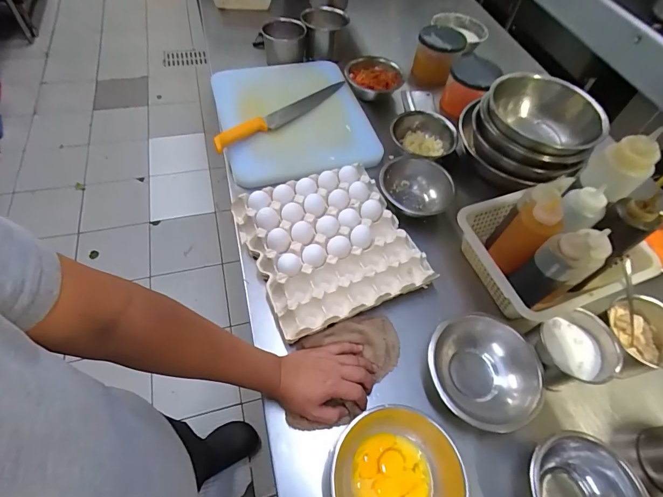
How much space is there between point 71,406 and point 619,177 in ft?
2.476

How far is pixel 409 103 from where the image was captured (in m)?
1.040

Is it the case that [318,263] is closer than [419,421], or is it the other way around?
[419,421]

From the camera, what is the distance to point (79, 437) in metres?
0.239

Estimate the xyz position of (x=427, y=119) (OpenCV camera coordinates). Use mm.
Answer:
(232, -310, 877)

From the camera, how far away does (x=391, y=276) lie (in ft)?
2.131

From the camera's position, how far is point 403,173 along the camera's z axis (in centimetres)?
80.1

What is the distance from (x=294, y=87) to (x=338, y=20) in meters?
0.280

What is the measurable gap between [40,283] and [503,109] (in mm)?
886

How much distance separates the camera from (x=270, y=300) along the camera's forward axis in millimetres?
620

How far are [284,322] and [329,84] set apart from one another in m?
0.729

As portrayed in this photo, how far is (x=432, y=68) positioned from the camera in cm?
109.3

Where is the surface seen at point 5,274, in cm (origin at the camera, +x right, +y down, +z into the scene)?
(-22.4, 1.8, 24.9)

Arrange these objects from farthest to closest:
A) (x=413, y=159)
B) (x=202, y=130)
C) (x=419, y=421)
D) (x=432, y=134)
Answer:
(x=202, y=130) > (x=432, y=134) > (x=413, y=159) > (x=419, y=421)

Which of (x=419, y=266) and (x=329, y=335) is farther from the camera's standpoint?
(x=419, y=266)

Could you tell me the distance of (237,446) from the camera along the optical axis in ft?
4.135

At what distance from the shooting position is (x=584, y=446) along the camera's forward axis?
498mm

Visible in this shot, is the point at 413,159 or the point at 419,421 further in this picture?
the point at 413,159

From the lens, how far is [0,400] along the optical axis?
0.198 metres

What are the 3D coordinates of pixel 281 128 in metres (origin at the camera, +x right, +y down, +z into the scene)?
(-0.120, -0.286, 0.867)

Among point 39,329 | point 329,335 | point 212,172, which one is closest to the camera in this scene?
point 39,329

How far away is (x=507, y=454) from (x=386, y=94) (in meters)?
0.828

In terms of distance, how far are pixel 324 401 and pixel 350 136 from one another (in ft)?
2.051
